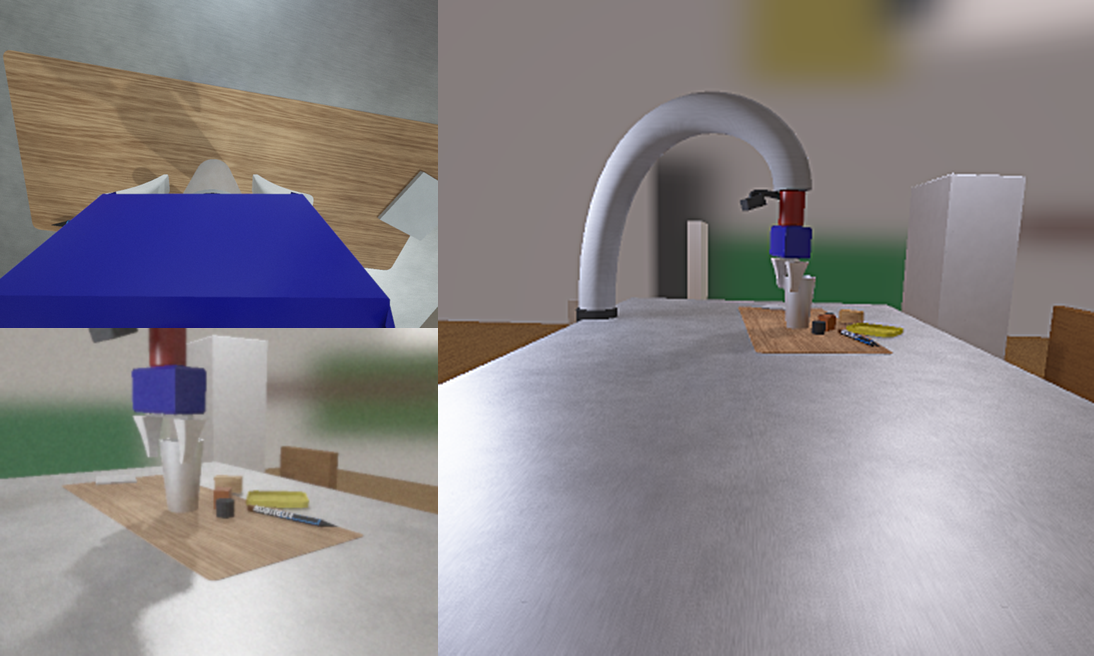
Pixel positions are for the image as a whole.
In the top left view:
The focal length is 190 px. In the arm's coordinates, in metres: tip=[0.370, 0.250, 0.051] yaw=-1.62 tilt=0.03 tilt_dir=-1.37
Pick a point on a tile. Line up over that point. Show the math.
Tile: pixel (414, 207)
Going straight down, the gripper lands at: (211, 175)
Error right in the picture ≈ 0.289 m
Error up in the picture ≈ -0.075 m
Picture right, in the arm's axes = (cos(yaw), sin(yaw)) = (cos(-1.62), sin(-1.62)) = (-0.049, -0.999)
Picture up, in the arm's axes = (-sin(yaw), cos(yaw)) = (0.999, -0.049)
Move = error right × picture right + error up × picture up = 0.289 × (-0.049, -0.999) + (-0.075) × (0.999, -0.049) = (-0.089, -0.285) m
Goal = tip + move = (0.370, 0.250) + (-0.089, -0.285) = (0.281, -0.035) m
Distance to move = √((-0.089)² + (-0.285)²) = 0.299 m
Lined up before the move (within 0.02 m)? 0.299 ≥ 0.02, so no
